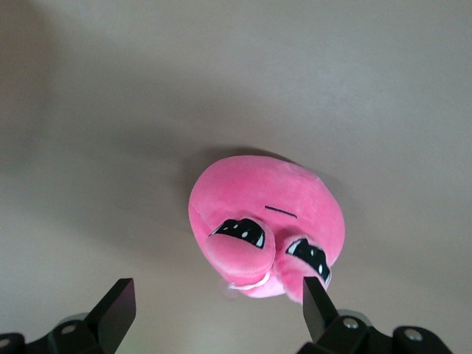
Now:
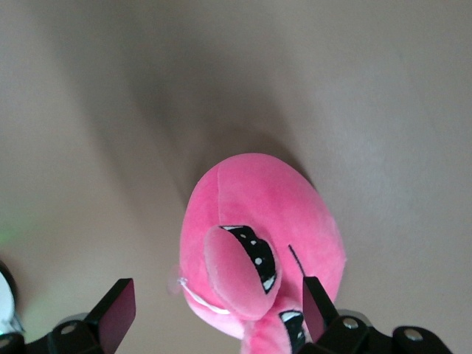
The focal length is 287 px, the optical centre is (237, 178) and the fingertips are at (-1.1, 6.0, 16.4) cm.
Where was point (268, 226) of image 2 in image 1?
[242, 208]
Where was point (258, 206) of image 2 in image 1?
[227, 202]
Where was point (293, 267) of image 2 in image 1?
[280, 216]
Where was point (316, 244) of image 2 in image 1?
[282, 190]
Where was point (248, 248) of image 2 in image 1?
[233, 233]
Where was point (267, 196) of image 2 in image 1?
[227, 191]
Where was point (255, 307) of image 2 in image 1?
[259, 261]
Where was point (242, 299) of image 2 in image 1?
[246, 263]
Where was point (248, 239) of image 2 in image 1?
[230, 227]
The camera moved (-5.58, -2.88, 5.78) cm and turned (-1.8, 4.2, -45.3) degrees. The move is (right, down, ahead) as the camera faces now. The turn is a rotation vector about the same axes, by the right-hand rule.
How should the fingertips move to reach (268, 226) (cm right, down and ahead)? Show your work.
In image 1: (242, 208)
Lens distortion: small
Corrected for the turn = (242, 208) rotated by (1.8, -4.2, 45.3) degrees = (204, 187)
Disparity in x = 204 - 268 = -64 px
Pixels from centre = 204 - 237 = -33 px
Depth = (focal length * move right - pixels from centre * move ahead) / disparity = (287 * (-5.58) - (-33) * 5.78) / (-64) = (-1601.46 - (-190.74)) / (-64) = -1410.72 / (-64) = 22.0 cm
Right of the camera = (x - centre x) * depth / focal length = (268 - 237) * 22.0 / 287 = 2.4 cm
Down from the camera = (y - centre y) * depth / focal length = (226 - 178) * 22.0 / 287 = 3.7 cm
From the fingertips = (right, down, depth) - fingertips = (2.4, 3.7, 22.0) - (-1.1, 6.0, 16.4) = (3.5, -2.3, 5.6) cm
Is that point where the fingertips would close? no
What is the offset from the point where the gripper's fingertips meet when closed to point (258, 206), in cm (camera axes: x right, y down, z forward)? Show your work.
In image 1: (227, 202)
Lens distortion: small
Corrected for the turn = (227, 202) rotated by (1.8, -4.2, 45.3) degrees = (197, 172)
Disparity in x = 197 - 258 = -61 px
Pixels from centre = 197 - 237 = -40 px
Depth = (focal length * move right - pixels from centre * move ahead) / disparity = (287 * (-5.58) - (-40) * 5.78) / (-61) = (-1601.46 - (-231.2)) / (-61) = -1370.26 / (-61) = 22.5 cm
Right of the camera = (x - centre x) * depth / focal length = (258 - 237) * 22.5 / 287 = 1.6 cm
Down from the camera = (y - centre y) * depth / focal length = (206 - 178) * 22.5 / 287 = 2.2 cm
From the fingertips = (right, down, depth) - fingertips = (1.6, 2.2, 22.5) - (-1.1, 6.0, 16.4) = (2.7, -3.8, 6.1) cm
Is that point where the fingertips would close? no
